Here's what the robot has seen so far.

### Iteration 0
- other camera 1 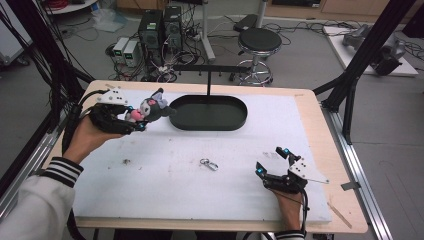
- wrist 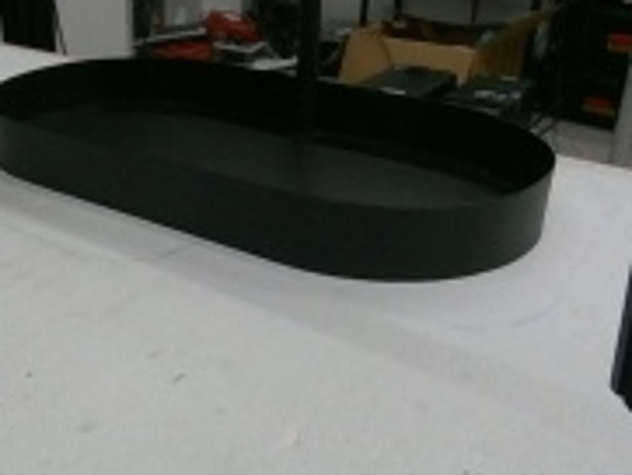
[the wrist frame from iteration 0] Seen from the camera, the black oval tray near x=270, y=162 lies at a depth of 39.1 cm.

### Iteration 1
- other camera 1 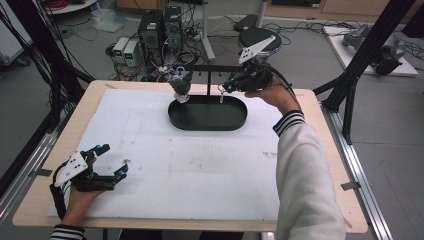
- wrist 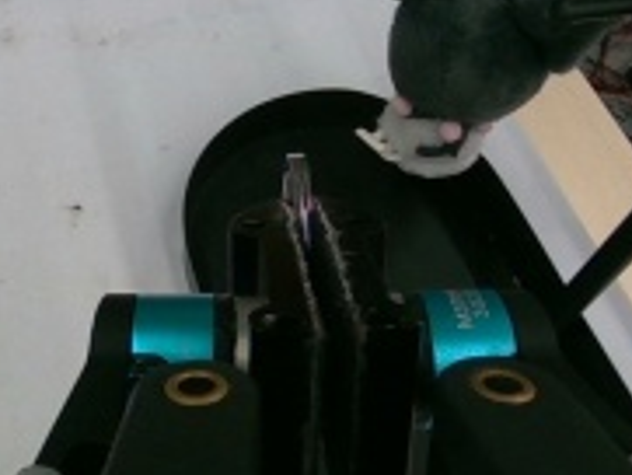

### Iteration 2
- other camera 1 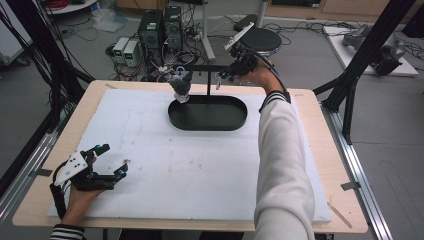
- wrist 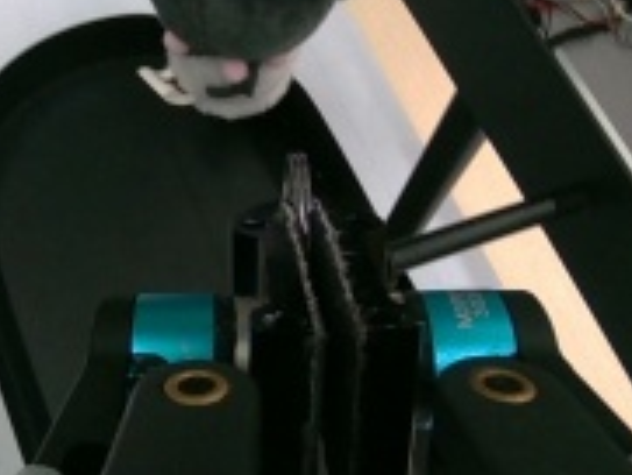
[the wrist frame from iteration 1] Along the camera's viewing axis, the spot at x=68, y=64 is 41.1 cm out.
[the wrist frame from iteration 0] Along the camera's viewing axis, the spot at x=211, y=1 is 316.6 cm out.
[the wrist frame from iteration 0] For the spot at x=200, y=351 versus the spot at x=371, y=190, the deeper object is the spot at x=371, y=190.
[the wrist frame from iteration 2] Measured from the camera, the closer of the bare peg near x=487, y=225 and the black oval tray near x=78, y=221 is the bare peg.
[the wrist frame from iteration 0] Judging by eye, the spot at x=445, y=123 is 39.8 cm from the camera.
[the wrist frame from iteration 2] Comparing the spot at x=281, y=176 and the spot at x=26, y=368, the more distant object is the spot at x=281, y=176.
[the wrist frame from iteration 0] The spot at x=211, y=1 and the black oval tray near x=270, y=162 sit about 296.4 cm from each other.
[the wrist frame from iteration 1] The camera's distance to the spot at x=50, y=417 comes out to 30.9 cm.
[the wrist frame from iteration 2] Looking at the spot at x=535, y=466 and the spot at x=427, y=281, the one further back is the spot at x=427, y=281.
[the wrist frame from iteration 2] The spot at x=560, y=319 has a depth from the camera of 33.8 cm.
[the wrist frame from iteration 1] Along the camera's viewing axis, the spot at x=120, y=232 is 36.1 cm out.
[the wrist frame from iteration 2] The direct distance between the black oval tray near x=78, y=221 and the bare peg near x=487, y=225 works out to 21.9 cm.
